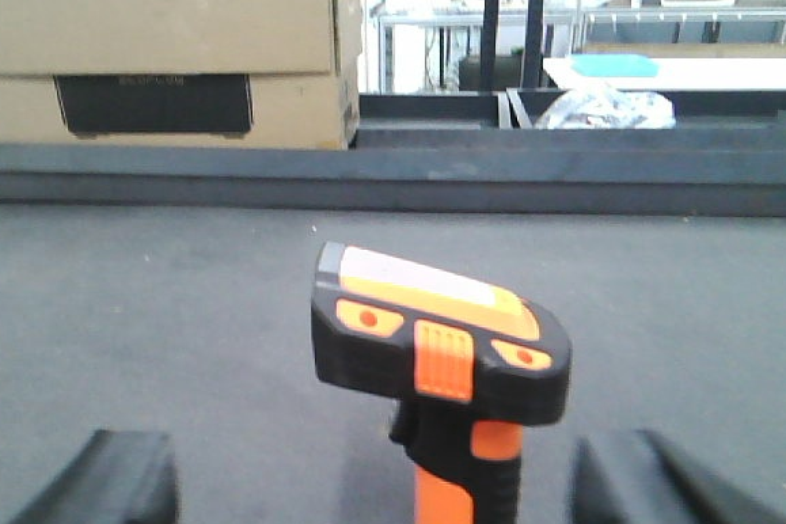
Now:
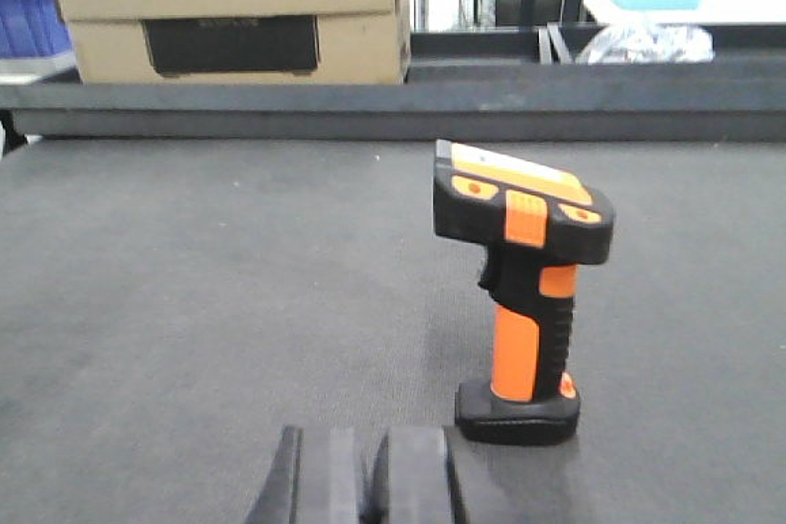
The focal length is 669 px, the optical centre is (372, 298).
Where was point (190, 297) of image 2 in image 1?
[54, 410]
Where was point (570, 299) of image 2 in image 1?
[516, 460]
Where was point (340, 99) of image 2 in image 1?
[274, 164]
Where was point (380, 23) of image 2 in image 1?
[319, 85]
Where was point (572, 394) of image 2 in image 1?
out of view
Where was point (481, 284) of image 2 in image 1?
[393, 437]
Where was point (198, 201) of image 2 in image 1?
[98, 280]
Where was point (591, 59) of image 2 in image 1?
[551, 123]
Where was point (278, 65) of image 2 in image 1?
[207, 126]
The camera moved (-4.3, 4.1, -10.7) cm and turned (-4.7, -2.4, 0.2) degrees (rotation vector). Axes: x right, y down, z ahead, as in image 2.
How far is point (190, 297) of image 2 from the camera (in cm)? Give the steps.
Same point in image 1: (54, 410)
Lens distortion: small
With the camera's turn undone = (54, 410) rotated by (4.7, 2.4, -0.2) degrees = (91, 354)
Shift in x = 91 - 190 = -99 px
Pixels from centre = 91 - 372 = -281 px
Depth = (focal length * move right - pixels from centre * move ahead) / shift = (669 * (-4.3) - (-281) * (-10.7)) / (-99) = (-2876.7 - 3006.7) / (-99) = -5883.4 / (-99) = 59.4 cm
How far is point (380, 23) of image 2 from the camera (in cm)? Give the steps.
Same point in image 1: (319, 85)
Lens distortion: small
With the camera's turn undone = (319, 85) rotated by (4.7, 2.4, -0.2) degrees = (345, 24)
Shift in x = 345 - 380 = -35 px
Pixels from centre = 345 - 372 = -27 px
Depth = (focal length * move right - pixels from centre * move ahead) / shift = (669 * (-4.3) - (-27) * (-10.7)) / (-35) = (-2876.7 - 288.9) / (-35) = -3165.6 / (-35) = 90.4 cm
